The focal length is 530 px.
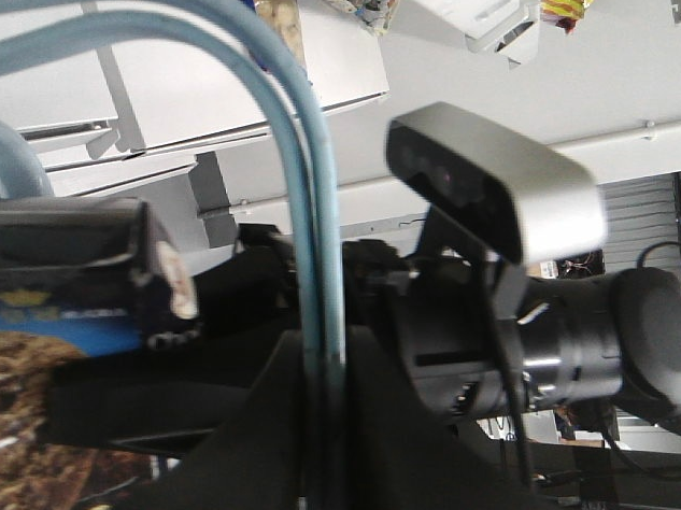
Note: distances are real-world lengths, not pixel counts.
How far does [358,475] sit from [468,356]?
0.102 m

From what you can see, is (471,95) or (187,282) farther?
(471,95)

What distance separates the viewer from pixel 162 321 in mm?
147

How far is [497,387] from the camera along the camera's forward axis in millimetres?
193

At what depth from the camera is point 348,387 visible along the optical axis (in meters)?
0.102

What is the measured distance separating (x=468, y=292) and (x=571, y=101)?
1.191m

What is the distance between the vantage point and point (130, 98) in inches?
16.49

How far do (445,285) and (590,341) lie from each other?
72 mm

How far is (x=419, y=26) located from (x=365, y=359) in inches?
50.11

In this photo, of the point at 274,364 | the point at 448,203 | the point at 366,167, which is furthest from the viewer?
the point at 366,167

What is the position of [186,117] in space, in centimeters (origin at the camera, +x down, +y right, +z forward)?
(-12.7, -14.3, 48.5)

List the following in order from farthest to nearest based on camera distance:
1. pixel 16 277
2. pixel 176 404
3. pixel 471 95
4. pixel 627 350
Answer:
pixel 471 95 → pixel 627 350 → pixel 176 404 → pixel 16 277

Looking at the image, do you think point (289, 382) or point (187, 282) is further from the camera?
point (187, 282)

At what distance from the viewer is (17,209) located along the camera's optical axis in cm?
13.0

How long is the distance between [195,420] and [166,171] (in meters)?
1.208

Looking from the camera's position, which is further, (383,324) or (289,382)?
(383,324)

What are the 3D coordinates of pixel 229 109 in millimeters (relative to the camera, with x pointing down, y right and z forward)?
(-155, -118, 558)

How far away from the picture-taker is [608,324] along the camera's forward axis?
0.743 ft

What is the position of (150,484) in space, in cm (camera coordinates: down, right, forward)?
(2.7, -2.3, 6.4)

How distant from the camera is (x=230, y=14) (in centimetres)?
8.2

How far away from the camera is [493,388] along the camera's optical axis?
0.192 metres

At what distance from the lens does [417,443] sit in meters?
0.077

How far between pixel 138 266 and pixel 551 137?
4.230ft
